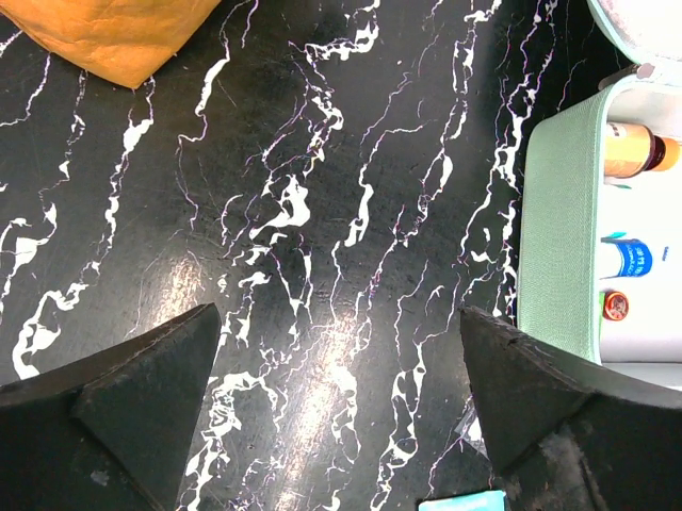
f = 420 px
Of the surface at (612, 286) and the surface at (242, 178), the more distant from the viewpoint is the surface at (612, 286).
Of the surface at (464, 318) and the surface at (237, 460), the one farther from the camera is the surface at (237, 460).
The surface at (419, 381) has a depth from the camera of 33.8 cm.
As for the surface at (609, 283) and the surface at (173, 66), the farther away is the surface at (609, 283).
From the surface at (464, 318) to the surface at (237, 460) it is 24.1 cm.
